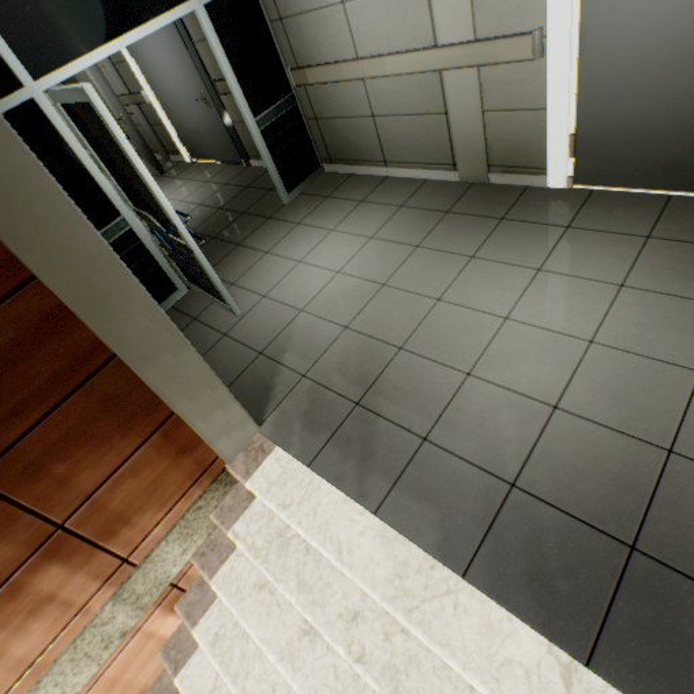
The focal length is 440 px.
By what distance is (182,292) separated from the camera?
14.1 ft

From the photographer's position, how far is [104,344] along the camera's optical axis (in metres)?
1.98

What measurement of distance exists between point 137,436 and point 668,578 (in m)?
2.43

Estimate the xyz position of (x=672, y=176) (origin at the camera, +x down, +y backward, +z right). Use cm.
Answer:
(-119, -306, 224)

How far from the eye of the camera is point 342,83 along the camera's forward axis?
412 cm

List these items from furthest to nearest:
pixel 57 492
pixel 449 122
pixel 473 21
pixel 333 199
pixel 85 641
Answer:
pixel 333 199 > pixel 449 122 > pixel 473 21 > pixel 85 641 > pixel 57 492

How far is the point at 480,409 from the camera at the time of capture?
2529mm

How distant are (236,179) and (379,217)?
283 cm

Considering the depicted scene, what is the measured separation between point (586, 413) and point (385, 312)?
1.46m

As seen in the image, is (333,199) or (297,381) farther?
(333,199)

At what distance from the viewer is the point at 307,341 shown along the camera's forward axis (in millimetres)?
3328

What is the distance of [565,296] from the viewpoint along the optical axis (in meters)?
2.86

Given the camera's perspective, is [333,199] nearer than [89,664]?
No

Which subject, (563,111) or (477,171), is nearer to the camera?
(563,111)

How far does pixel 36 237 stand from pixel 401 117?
343 centimetres

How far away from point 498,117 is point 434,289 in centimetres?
155

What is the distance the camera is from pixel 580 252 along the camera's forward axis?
10.1ft

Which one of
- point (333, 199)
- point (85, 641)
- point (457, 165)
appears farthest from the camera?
point (333, 199)

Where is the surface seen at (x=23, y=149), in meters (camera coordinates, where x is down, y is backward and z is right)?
(-0.72, -1.49, -1.18)

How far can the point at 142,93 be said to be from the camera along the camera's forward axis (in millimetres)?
6419

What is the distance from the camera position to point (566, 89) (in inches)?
119

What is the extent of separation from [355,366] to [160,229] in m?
1.78

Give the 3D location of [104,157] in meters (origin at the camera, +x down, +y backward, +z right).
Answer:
(-1.48, -3.22, -1.90)
